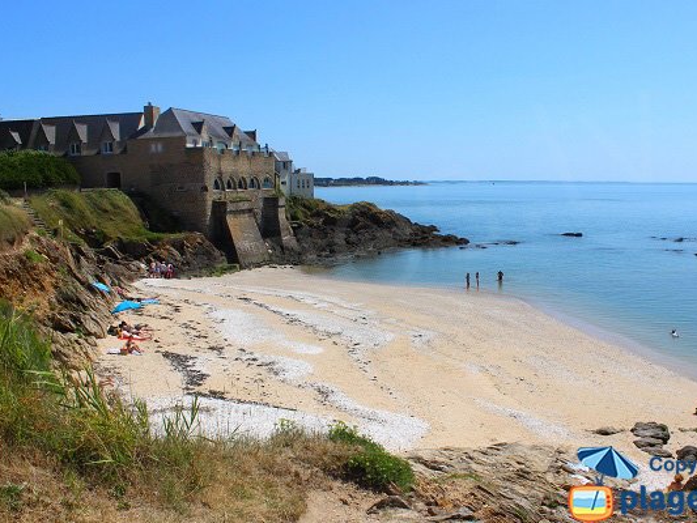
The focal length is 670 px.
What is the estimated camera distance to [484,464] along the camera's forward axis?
9.88m

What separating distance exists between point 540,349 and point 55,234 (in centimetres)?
2098

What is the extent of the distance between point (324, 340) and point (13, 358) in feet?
45.7

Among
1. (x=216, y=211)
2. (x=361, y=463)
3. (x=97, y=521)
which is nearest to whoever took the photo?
(x=97, y=521)

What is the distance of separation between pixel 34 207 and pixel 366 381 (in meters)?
21.5

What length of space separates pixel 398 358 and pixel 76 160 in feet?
90.9

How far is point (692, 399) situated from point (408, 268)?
87.7 ft

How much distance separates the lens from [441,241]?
5730 cm

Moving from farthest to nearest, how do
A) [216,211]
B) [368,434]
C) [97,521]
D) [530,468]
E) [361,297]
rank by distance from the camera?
[216,211] → [361,297] → [368,434] → [530,468] → [97,521]

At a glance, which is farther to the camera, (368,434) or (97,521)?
(368,434)

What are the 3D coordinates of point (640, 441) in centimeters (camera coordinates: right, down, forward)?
(600, 370, 1356)

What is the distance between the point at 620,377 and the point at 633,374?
2.07 feet

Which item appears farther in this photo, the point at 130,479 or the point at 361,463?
the point at 361,463

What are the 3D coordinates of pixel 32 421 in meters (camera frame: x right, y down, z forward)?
(-3.27, 1.66, 6.96)

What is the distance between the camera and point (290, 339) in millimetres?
20780

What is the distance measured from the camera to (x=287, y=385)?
1595 cm

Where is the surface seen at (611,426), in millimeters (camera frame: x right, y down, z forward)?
(5788, 3643, 14529)

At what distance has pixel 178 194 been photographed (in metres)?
38.0

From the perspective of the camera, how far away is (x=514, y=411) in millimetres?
15284

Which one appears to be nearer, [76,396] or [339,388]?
[76,396]

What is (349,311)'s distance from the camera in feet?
87.9

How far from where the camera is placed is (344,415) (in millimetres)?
13786

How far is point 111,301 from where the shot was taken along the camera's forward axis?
22734 mm
